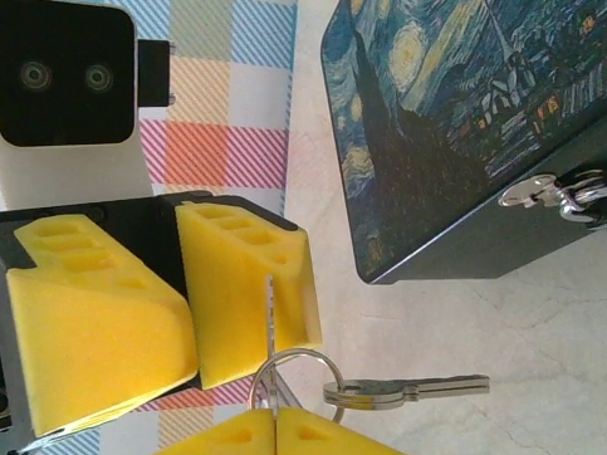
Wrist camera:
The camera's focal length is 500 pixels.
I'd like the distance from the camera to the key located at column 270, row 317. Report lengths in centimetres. 10.5 cm.
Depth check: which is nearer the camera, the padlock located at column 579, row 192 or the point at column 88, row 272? The point at column 88, row 272, by the look of it.
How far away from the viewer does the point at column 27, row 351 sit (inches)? Around 3.6 in.
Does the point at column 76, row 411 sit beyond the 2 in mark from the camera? Yes
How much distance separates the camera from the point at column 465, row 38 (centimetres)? 20.1 cm or so.
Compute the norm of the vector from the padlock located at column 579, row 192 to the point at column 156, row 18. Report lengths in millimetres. Somewhere around 618 mm.
